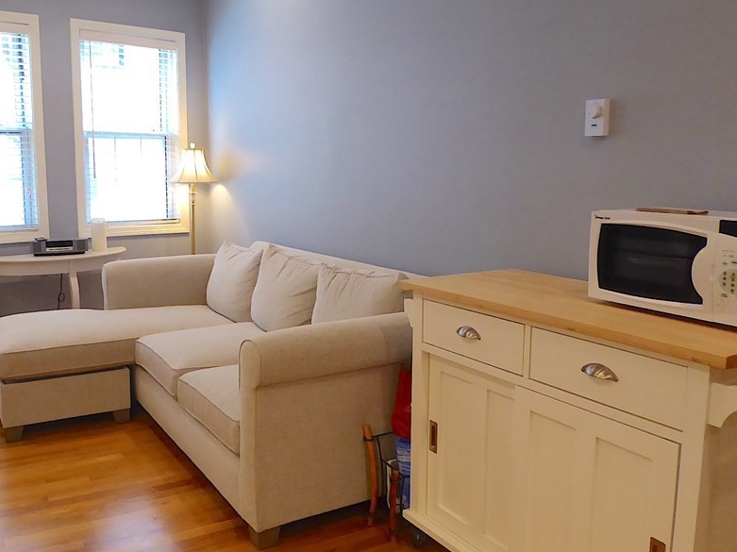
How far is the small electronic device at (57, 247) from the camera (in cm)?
449.8
